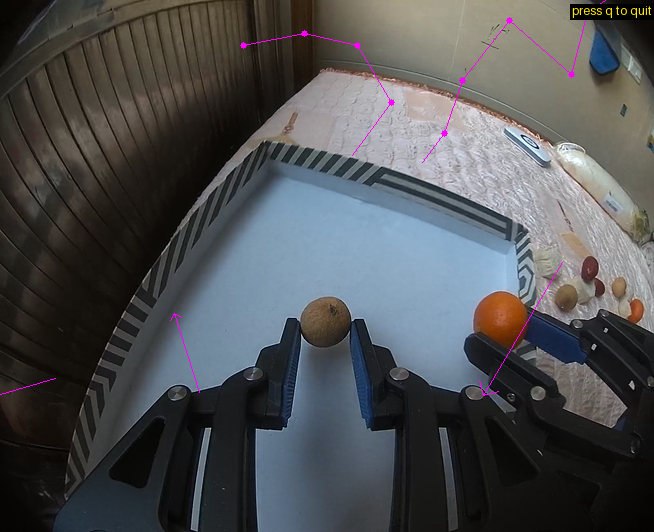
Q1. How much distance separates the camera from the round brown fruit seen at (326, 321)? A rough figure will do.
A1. ~11 cm

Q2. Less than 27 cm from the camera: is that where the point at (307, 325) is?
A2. yes

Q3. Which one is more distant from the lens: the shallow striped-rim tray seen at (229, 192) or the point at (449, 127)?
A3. the point at (449, 127)

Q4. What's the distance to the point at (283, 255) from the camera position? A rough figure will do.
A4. ~17 cm

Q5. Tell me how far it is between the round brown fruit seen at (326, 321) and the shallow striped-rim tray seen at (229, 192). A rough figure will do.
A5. ~12 cm

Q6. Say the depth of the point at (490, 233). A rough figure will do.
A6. ~16 cm

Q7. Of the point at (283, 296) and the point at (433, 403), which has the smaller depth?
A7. the point at (433, 403)

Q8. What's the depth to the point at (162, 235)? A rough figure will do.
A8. ~30 cm

